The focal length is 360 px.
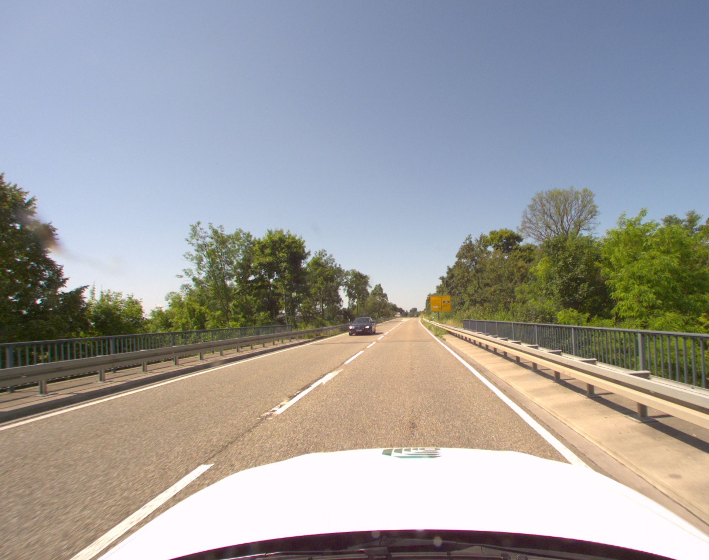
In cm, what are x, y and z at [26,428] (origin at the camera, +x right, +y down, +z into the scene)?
(-447, 206, 552)

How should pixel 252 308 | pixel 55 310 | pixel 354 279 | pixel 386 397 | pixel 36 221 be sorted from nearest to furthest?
pixel 386 397
pixel 55 310
pixel 36 221
pixel 252 308
pixel 354 279

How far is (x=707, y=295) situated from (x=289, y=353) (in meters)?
29.0

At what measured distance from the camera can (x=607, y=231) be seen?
23.2 meters

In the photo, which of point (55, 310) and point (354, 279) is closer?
point (55, 310)

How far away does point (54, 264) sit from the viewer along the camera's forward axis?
20845 mm

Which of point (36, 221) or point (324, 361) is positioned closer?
point (324, 361)

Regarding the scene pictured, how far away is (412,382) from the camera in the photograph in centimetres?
743

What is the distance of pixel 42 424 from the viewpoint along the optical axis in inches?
227

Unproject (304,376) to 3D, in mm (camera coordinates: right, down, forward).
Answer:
(-1170, 2360, 8904)

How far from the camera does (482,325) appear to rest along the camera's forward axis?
18.2 metres

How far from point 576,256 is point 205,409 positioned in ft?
82.0

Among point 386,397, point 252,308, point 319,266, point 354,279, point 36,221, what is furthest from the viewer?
point 354,279

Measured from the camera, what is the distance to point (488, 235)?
48.5 metres

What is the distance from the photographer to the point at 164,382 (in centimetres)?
914

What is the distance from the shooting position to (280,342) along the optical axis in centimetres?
2131

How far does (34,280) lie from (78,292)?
139 inches

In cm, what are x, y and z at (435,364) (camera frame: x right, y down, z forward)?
(243, 246, 1024)

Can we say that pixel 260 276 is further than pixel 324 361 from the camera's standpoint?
Yes

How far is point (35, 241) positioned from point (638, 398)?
25.5 m

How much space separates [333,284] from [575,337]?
53866 millimetres

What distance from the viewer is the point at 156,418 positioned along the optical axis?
573 centimetres

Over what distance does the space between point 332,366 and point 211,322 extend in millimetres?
22846
